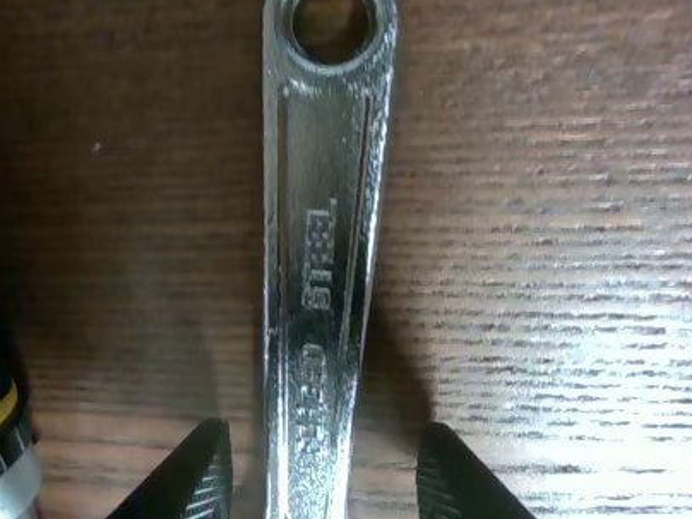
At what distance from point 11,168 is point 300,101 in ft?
0.162

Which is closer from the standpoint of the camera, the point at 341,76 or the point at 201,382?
the point at 341,76

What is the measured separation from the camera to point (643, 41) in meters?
0.075

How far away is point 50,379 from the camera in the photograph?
102mm

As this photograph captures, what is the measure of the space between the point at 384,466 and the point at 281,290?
0.041m

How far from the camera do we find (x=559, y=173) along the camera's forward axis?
3.24 inches

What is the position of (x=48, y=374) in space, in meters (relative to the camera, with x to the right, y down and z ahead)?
(-0.055, 0.021, 0.101)

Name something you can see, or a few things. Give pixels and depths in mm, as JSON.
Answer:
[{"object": "wrench", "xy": [326, 197], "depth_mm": 83}]

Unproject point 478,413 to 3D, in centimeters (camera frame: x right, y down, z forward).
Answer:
(2.3, 2.7, 9.9)

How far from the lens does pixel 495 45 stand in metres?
0.077

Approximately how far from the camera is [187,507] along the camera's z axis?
0.220 ft

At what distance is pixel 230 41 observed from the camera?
78mm

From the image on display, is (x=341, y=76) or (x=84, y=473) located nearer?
(x=341, y=76)

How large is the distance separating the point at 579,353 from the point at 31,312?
0.095m

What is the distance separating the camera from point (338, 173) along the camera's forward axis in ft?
0.267

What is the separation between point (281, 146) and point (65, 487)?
8.5 cm

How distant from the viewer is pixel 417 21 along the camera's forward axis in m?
0.076
